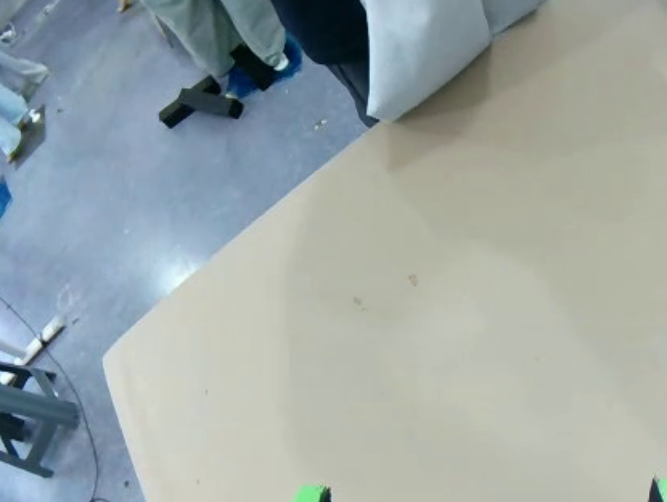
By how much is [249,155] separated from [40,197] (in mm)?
1295

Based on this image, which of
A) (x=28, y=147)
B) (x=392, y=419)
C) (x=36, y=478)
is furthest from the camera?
(x=28, y=147)

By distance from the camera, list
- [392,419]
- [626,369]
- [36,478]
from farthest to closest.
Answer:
1. [36,478]
2. [392,419]
3. [626,369]

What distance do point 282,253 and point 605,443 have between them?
370mm

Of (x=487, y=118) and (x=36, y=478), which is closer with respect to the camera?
(x=487, y=118)

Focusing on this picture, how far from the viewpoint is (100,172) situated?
2414 mm

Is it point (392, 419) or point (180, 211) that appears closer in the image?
point (392, 419)

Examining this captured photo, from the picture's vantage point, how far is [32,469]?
71.35 inches

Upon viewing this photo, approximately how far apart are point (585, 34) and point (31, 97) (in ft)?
11.41

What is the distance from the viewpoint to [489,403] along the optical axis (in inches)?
17.67

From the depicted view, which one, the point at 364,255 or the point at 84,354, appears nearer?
the point at 364,255

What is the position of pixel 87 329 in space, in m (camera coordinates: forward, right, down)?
(2.046, -0.930, 0.274)

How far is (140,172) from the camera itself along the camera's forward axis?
2.26 meters

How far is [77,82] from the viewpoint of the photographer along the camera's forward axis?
115.19 inches

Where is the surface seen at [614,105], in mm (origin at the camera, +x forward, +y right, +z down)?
(505, 267, -146)

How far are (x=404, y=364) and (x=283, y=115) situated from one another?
5.350 ft

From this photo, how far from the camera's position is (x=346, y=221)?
1.937ft

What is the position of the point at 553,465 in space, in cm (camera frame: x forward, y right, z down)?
(40.3, 16.8, 16.4)

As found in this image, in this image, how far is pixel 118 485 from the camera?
66.84 inches

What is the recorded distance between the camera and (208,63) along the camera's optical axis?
2111 mm

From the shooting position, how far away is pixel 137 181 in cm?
224.8

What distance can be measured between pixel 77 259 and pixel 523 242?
6.982 ft

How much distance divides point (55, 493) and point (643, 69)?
2139 millimetres
